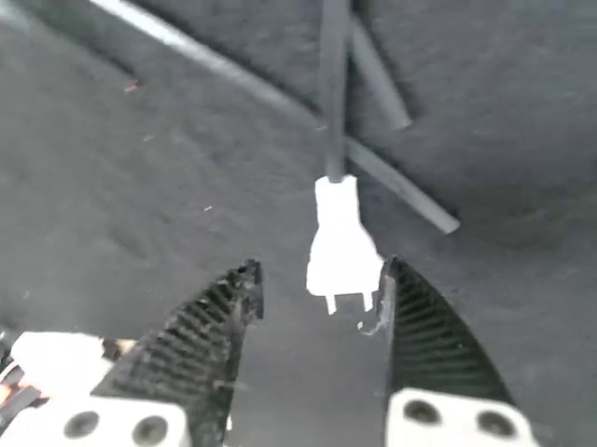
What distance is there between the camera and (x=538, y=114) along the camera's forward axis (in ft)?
0.32

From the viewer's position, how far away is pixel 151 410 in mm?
77

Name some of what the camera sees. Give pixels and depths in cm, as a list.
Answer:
- black cloth (141, 186): 14.5 cm
- white two-prong plug (340, 246): 13.6 cm

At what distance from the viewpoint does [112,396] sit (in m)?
0.08

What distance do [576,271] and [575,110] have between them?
0.173ft

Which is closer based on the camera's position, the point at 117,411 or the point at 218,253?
the point at 117,411

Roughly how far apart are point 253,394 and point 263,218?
12.6cm

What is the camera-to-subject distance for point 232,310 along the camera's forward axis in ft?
0.35

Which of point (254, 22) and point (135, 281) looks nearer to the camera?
point (254, 22)

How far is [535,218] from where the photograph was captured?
0.382 ft

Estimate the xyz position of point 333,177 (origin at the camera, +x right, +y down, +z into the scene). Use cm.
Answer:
(1.2, -1.2, 12.2)

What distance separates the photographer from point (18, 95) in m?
0.13

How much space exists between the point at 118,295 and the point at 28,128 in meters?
0.09

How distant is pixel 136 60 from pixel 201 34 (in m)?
0.02

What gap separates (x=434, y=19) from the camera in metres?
0.09

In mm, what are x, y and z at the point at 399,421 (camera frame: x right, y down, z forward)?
(19, 36, 75)

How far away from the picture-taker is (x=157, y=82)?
0.385 feet

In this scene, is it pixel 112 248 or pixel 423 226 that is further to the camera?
pixel 112 248
